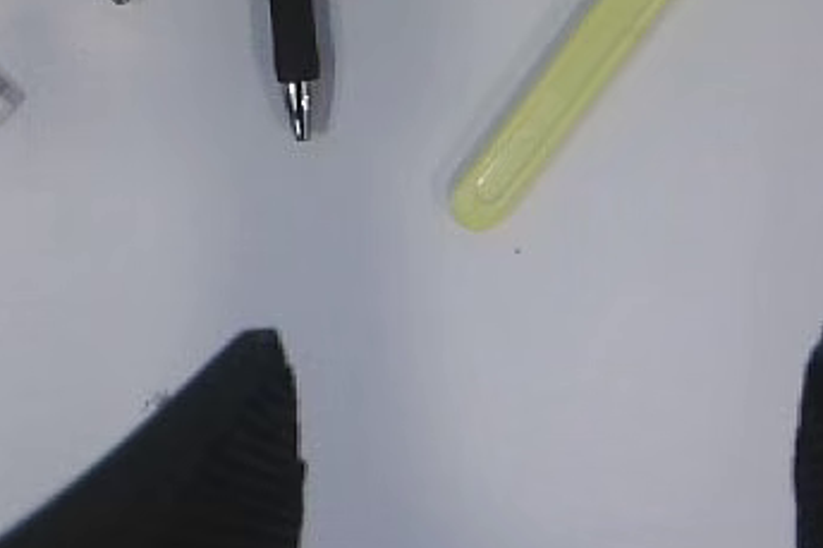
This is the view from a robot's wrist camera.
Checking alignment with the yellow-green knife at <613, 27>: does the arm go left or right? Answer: I'm going with right.
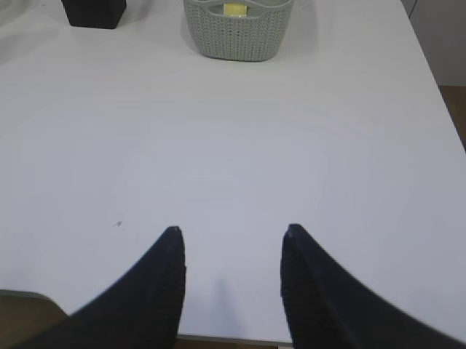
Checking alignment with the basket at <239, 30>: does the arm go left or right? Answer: I'm going with right.
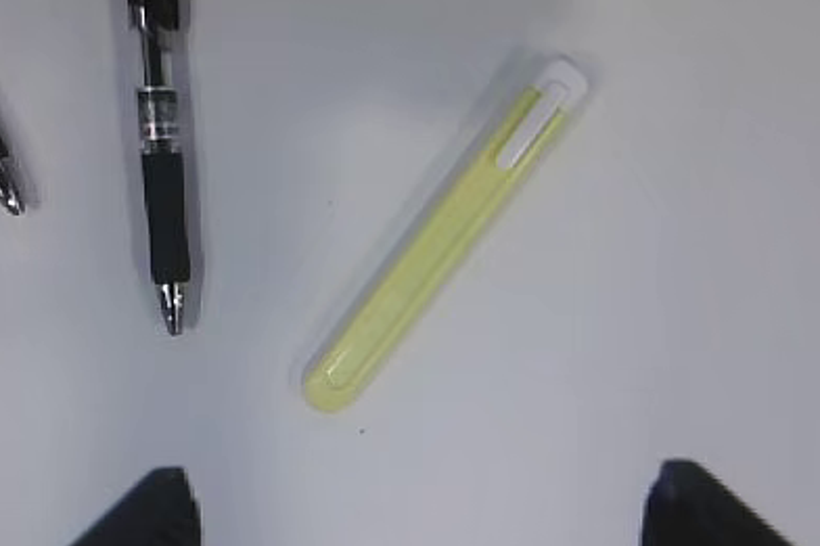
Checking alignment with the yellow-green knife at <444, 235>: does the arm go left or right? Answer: I'm going with right.
